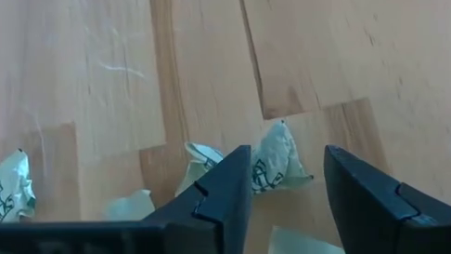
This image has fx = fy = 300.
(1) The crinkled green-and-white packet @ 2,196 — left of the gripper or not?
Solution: Yes.
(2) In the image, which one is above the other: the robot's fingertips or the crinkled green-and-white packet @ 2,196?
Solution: The robot's fingertips.
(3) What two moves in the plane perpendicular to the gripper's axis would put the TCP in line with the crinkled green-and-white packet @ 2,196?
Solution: Left by 12.5 cm, down by 2.5 cm.
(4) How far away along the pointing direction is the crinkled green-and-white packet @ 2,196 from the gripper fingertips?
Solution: Roughly 1.2 cm.
